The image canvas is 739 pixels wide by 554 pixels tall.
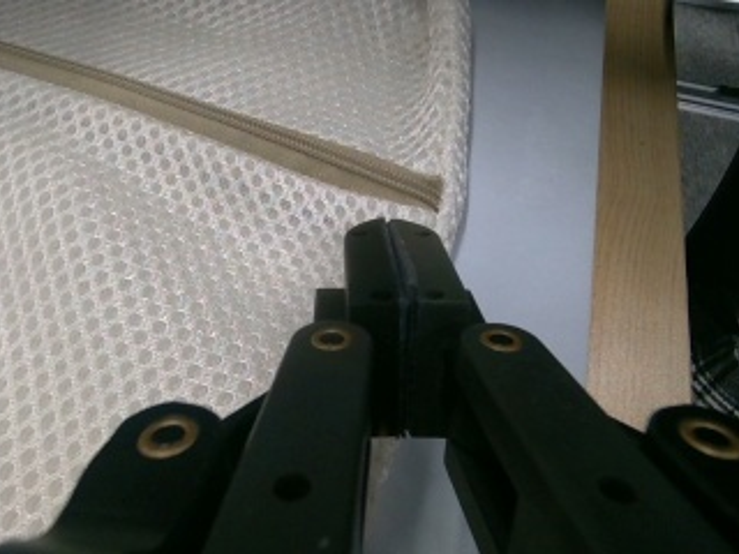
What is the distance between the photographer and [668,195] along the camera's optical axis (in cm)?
15.3

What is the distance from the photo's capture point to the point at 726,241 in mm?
284

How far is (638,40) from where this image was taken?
7.35 inches

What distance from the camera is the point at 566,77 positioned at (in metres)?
0.160

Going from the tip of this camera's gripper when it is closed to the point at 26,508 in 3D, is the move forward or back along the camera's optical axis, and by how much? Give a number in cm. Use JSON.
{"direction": "back", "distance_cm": 2.3}

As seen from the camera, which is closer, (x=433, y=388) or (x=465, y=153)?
(x=433, y=388)

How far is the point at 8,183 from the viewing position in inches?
4.79

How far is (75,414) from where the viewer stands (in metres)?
0.098

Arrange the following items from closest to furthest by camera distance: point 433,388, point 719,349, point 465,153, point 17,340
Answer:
point 433,388
point 17,340
point 465,153
point 719,349

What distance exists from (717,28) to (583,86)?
1.434 meters

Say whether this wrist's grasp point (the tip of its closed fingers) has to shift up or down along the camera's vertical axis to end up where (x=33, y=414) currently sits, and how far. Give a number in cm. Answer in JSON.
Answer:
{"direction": "down", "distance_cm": 2.5}

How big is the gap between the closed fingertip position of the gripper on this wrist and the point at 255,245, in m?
0.035

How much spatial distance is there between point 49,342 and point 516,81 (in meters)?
0.145

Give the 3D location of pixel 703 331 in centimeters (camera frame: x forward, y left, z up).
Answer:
(22.2, -14.5, -2.4)

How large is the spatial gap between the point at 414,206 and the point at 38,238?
9.0cm

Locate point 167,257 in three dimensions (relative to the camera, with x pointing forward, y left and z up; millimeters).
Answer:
(115, 47, 5)

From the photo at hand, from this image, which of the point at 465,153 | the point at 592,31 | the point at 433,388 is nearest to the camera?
the point at 433,388

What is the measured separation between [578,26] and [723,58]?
4.310ft

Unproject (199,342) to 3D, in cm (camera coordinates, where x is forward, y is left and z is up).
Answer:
(10.7, 3.7, -1.4)

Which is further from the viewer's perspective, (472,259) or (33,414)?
(472,259)

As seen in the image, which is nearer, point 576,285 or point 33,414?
point 33,414

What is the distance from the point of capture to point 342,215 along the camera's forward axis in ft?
0.393

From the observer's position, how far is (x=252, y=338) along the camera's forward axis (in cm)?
10.3

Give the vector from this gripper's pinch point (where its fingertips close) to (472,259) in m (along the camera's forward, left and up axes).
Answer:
(0.011, -0.019, 0.006)

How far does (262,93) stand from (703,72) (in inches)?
52.57

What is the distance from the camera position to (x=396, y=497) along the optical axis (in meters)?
0.093

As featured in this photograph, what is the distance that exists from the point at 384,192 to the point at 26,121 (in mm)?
98
